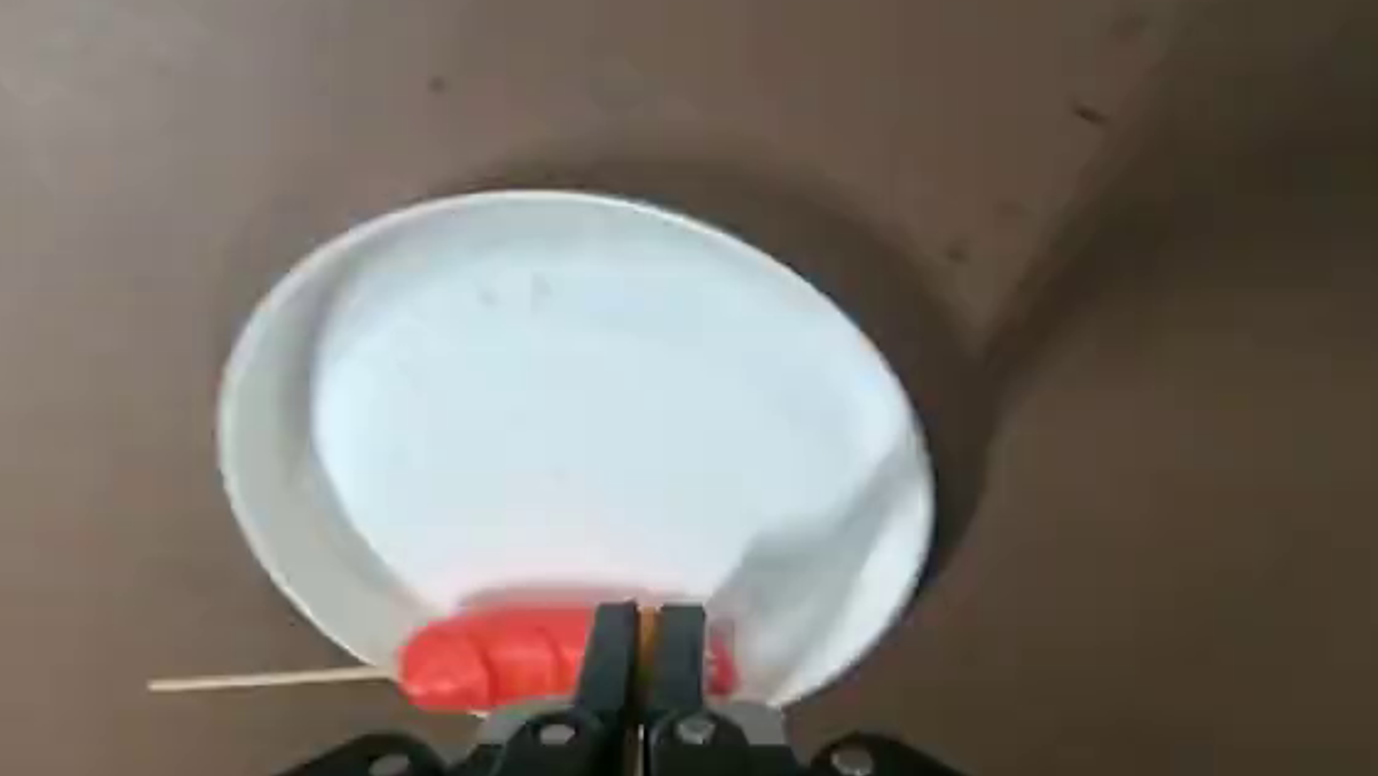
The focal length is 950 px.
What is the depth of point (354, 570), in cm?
28.2
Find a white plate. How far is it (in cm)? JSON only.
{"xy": [502, 391], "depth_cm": 25.0}
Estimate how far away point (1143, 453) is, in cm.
25.0
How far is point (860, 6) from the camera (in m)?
0.198
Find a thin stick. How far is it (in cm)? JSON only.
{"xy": [362, 674], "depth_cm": 29.3}
